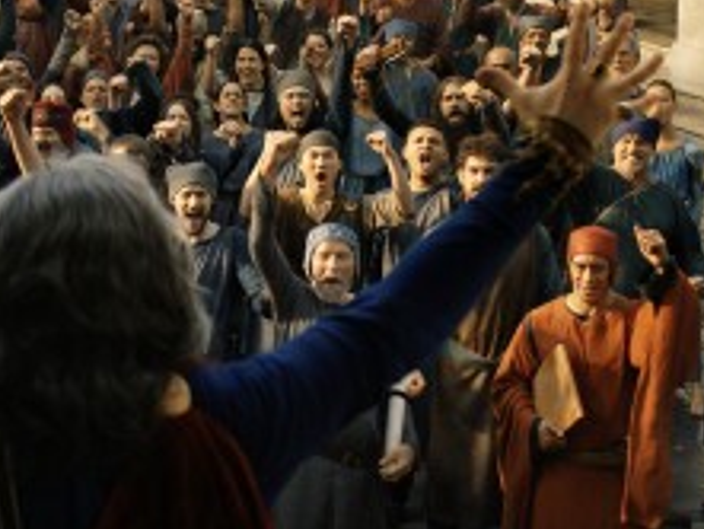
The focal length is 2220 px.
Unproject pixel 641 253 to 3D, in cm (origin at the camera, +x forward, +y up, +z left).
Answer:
(828, 4, -104)

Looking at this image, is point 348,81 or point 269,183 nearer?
point 269,183

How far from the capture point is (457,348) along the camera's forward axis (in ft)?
27.8

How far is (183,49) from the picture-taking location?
13.4 meters

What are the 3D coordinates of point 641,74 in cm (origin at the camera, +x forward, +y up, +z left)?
(368, 31, -46)

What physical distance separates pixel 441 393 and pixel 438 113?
3.89m

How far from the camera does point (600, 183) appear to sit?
9.78 metres

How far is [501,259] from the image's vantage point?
345 centimetres

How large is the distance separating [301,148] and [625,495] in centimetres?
262

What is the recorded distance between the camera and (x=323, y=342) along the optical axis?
332 cm

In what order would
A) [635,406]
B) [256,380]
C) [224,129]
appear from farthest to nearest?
[224,129] → [635,406] → [256,380]

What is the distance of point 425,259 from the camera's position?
11.2 feet

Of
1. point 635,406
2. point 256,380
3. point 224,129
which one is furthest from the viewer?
point 224,129

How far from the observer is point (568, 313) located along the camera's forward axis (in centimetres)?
754

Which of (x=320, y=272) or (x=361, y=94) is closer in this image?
(x=320, y=272)

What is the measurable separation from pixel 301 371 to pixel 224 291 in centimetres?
525

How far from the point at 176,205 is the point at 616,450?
2.13 metres

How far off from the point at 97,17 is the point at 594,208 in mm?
4831

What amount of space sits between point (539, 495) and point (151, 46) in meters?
6.01

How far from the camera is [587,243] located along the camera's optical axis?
7.43 meters

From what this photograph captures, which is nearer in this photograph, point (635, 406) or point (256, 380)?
point (256, 380)

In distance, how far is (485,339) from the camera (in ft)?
28.2

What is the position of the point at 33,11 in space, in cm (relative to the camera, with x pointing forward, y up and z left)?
(1472, 169, 212)
